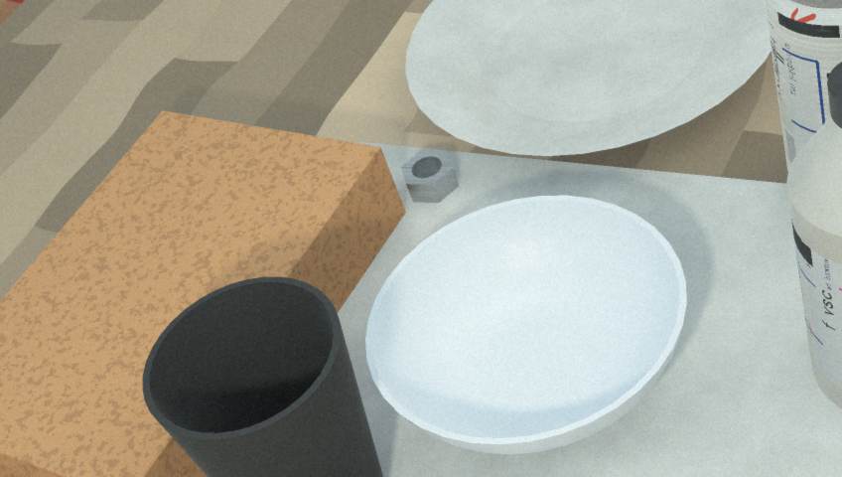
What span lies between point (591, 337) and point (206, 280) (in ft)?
0.61

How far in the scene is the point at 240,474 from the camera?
1.857ft

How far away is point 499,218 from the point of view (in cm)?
69.0

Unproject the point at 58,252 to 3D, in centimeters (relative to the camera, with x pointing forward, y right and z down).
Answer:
(74.2, -18.5, 0.7)

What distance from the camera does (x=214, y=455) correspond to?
1.826 feet

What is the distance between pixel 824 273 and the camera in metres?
0.55

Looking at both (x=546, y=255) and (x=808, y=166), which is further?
(x=546, y=255)

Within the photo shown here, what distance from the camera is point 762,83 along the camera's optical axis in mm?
762

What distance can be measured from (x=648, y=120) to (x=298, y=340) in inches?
9.27

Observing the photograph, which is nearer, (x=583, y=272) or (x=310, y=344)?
(x=310, y=344)

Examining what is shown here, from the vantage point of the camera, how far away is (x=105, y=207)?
0.76 meters

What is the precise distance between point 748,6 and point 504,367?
25.9cm

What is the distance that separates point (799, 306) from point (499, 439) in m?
0.16

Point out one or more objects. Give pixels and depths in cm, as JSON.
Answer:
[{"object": "nut", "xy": [422, 179], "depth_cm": 75.9}]

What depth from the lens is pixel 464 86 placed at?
2.662ft

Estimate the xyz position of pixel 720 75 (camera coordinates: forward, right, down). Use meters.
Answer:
(0.754, 0.155, -0.084)

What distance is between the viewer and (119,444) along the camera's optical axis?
0.64 metres

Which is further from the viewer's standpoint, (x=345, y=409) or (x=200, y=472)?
(x=200, y=472)
